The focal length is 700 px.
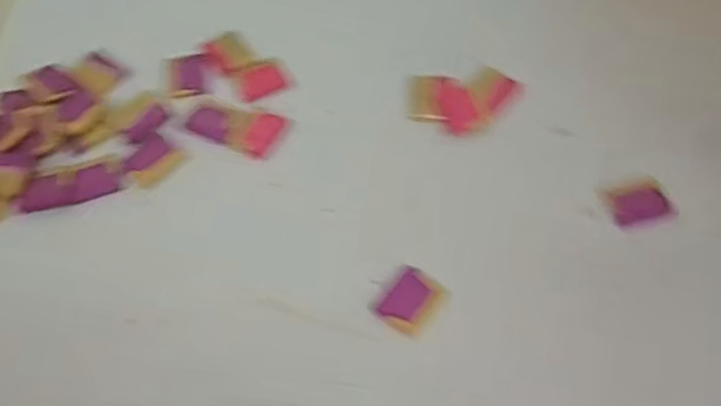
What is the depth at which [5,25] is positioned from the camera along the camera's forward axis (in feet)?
1.977

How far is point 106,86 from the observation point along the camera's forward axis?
55.4 cm

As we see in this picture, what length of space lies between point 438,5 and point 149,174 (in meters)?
0.278

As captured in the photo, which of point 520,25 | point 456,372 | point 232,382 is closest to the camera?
point 456,372

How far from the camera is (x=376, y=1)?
60.1cm

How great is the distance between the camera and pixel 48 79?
552 mm

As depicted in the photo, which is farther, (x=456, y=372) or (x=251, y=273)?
(x=251, y=273)

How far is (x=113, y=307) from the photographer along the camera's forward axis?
1.517ft

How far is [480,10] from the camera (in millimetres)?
592

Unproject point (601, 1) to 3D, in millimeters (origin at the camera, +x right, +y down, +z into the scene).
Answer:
(198, -165, 575)

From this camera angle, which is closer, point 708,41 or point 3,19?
point 708,41

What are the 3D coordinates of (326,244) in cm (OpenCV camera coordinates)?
(-2.4, 3.0, 50.4)

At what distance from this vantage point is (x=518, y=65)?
561 mm

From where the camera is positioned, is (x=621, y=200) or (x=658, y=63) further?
(x=658, y=63)

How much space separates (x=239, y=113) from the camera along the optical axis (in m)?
0.534

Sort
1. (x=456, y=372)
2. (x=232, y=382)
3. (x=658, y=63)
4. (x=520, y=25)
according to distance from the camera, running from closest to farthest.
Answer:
(x=456, y=372) < (x=232, y=382) < (x=658, y=63) < (x=520, y=25)

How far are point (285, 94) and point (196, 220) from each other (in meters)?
0.121

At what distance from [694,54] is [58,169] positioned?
0.478m

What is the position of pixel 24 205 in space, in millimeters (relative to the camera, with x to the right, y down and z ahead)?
(-236, 2, 491)

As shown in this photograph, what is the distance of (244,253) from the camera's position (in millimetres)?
497

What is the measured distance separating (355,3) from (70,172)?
0.888 ft

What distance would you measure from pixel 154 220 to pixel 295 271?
106 mm
